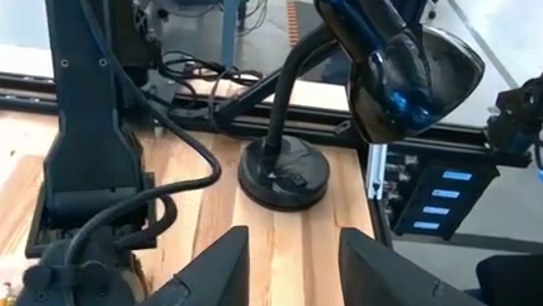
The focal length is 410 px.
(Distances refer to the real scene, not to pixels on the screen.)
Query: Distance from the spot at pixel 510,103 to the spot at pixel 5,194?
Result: Somewhere around 74.1 cm.
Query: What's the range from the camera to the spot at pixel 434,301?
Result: Its depth is about 6.5 cm.
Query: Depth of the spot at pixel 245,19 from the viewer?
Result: About 275.2 cm from the camera.
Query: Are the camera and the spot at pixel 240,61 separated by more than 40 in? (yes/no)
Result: yes
